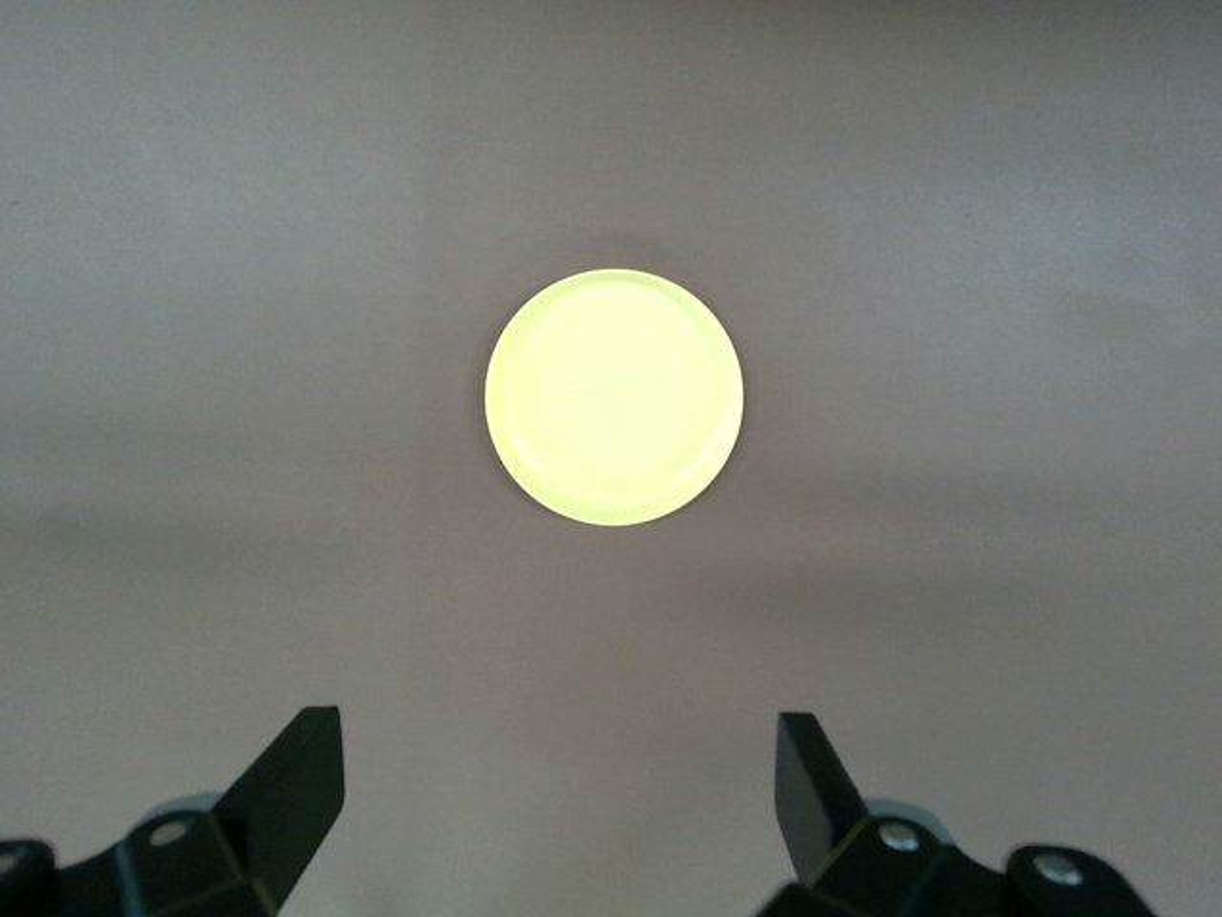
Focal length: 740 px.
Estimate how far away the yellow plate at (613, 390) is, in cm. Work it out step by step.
Real span ≈ 18.6 cm
Opposite edges: (485, 397), (741, 397)
Span in pixels = 741 − 485 = 256 px
Distance = focal length × real span / span in pixels = 740 × 18.6 / 256 = 53.8 cm
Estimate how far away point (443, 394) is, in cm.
54.3
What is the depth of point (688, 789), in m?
0.612
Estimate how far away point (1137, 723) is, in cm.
60.9
